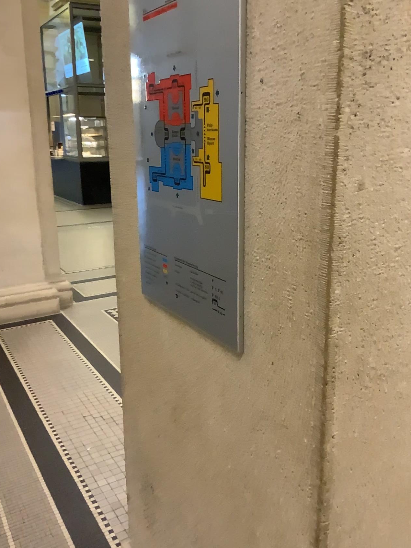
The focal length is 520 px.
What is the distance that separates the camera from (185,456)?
124 centimetres

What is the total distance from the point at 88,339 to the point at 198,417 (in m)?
3.00

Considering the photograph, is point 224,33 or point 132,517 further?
point 132,517

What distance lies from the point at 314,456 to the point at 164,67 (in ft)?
2.51

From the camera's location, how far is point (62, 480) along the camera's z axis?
2.41 m

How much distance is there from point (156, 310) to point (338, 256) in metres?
0.61

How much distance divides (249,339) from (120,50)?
2.54 feet

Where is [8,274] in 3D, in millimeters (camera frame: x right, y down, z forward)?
(-1686, 1, 4411)

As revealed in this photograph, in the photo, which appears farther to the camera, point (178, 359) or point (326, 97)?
point (178, 359)

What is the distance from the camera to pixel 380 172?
74cm

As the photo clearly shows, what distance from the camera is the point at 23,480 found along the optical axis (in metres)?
2.42

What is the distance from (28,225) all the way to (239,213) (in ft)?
12.8

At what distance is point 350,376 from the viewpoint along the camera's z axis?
81 cm

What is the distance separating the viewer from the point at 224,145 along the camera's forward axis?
2.88 feet

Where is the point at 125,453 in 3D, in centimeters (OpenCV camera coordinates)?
(-25, 57, 165)

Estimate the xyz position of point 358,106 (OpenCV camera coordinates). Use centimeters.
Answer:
(20, -22, 69)

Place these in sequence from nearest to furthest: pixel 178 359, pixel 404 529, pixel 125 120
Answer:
pixel 404 529 < pixel 178 359 < pixel 125 120

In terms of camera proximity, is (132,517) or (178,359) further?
(132,517)

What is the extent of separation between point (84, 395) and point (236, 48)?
2742 millimetres

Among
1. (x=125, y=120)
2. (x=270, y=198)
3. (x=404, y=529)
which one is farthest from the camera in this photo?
(x=125, y=120)

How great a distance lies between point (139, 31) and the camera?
1.09m

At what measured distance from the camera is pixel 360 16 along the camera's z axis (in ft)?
2.15

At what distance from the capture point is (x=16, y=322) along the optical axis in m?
4.40
